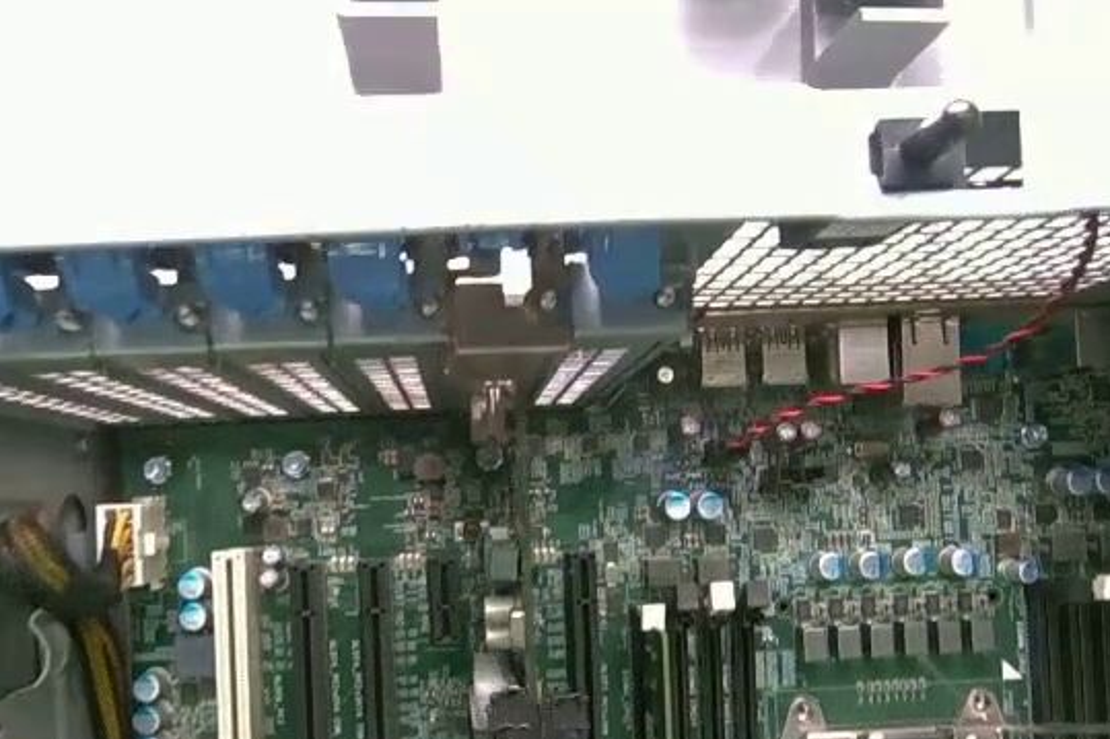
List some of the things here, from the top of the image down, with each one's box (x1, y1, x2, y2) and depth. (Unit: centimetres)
1. red twisted wire: [729, 212, 1100, 449]; 22.2 cm
2. blue plastic clip: [585, 226, 663, 305]; 12.8 cm
3. blue plastic clip: [325, 239, 410, 313]; 12.7 cm
4. blue plastic clip: [194, 243, 286, 317]; 12.6 cm
5. blue plastic clip: [58, 249, 163, 323]; 12.6 cm
6. black memory slot: [426, 556, 459, 644]; 23.8 cm

